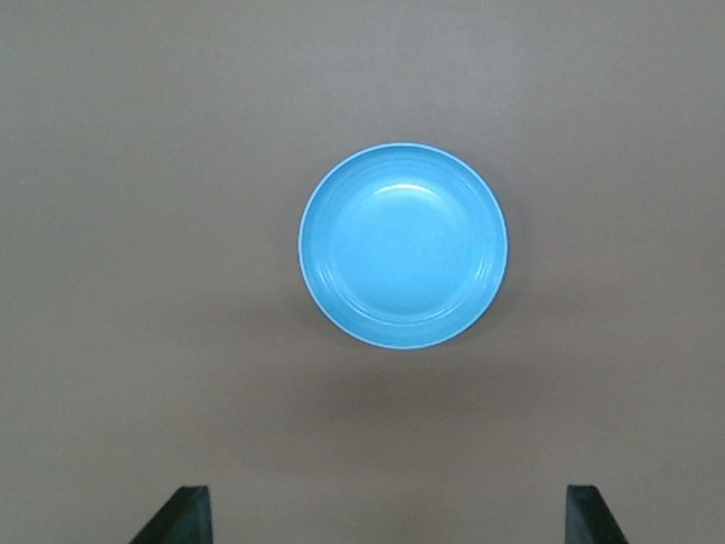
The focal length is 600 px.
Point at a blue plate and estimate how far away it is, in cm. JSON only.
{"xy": [401, 229], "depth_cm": 58.6}
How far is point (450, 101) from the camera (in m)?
0.572
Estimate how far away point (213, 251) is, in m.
0.591
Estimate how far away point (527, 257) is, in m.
0.600
